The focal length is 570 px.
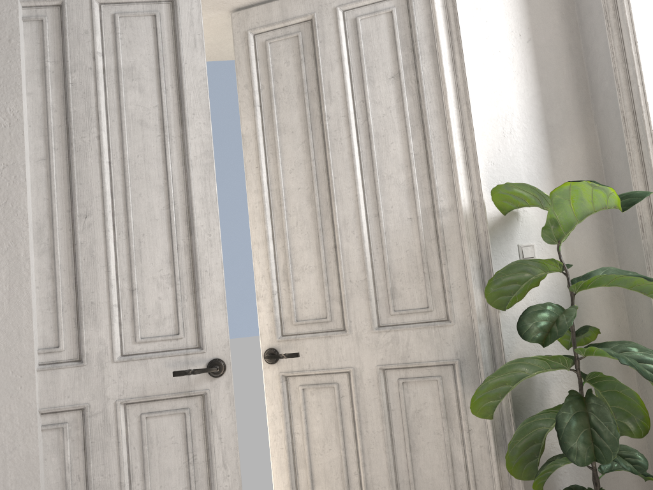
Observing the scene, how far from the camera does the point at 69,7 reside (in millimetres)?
2524

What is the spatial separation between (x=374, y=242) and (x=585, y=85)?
126 cm

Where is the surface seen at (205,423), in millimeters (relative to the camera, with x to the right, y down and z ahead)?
(-512, 731, 2385)

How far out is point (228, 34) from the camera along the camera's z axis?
10.8ft

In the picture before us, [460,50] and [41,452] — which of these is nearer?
[41,452]

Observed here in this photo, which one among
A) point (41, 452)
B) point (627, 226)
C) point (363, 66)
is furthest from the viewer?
point (363, 66)

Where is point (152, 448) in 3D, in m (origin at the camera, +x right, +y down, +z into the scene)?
(-0.73, 0.83, 2.36)

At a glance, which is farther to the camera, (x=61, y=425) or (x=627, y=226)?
(x=627, y=226)

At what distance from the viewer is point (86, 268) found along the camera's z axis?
240 cm

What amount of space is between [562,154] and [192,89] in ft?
5.67

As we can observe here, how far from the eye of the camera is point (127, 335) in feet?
7.87

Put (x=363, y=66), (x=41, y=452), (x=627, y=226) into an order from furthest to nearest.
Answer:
(x=363, y=66), (x=627, y=226), (x=41, y=452)

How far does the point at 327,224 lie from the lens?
2.78 m

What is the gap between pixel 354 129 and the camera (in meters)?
2.77

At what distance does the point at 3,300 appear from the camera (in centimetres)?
233

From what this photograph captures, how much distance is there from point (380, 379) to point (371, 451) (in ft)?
1.09

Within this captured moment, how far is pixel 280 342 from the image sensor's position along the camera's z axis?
279 cm

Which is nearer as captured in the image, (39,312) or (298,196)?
(39,312)

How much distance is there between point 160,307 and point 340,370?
88 centimetres

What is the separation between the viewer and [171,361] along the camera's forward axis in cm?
238

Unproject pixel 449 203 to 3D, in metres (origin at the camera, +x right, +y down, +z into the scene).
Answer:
(0.56, -0.21, 2.59)

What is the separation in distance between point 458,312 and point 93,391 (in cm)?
160

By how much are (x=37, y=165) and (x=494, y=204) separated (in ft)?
6.59
